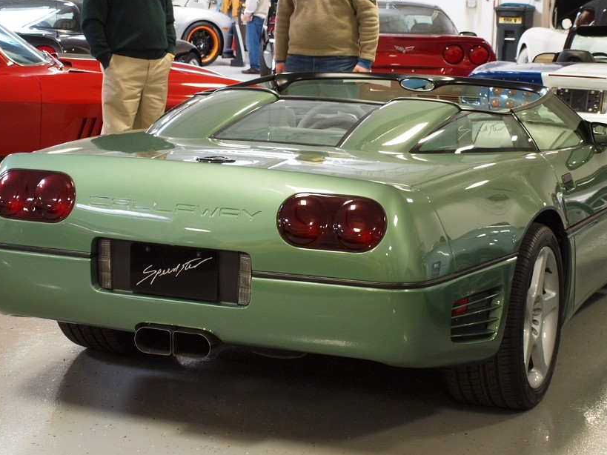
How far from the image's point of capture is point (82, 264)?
2.73m

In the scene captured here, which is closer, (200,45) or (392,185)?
(392,185)

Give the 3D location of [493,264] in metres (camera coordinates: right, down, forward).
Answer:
(0.50, 0.10, 2.71)

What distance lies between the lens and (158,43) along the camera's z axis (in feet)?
18.1

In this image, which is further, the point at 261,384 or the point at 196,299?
the point at 261,384

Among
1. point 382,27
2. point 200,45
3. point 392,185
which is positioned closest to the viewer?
point 392,185

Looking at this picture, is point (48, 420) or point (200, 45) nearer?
point (48, 420)

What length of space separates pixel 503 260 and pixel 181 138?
1.08 metres

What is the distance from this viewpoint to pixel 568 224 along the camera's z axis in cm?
318

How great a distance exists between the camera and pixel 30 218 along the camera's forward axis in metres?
2.80

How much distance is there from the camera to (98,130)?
646 cm

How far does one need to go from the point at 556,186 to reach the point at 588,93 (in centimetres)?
360

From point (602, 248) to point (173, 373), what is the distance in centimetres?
155

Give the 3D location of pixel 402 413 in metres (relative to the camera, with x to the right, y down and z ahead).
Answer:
(0.28, 0.53, 2.96)

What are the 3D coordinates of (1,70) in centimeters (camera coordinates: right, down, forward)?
(-179, -94, 614)

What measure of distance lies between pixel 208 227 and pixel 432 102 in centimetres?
97

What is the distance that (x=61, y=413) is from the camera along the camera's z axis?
2928mm

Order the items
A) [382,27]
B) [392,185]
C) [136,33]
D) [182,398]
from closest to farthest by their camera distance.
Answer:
1. [392,185]
2. [182,398]
3. [136,33]
4. [382,27]

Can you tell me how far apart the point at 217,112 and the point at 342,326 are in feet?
3.78

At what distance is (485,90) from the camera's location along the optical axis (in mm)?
3666

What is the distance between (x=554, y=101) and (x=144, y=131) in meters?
1.50

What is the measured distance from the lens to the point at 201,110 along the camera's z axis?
346 cm

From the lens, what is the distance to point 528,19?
17888 millimetres
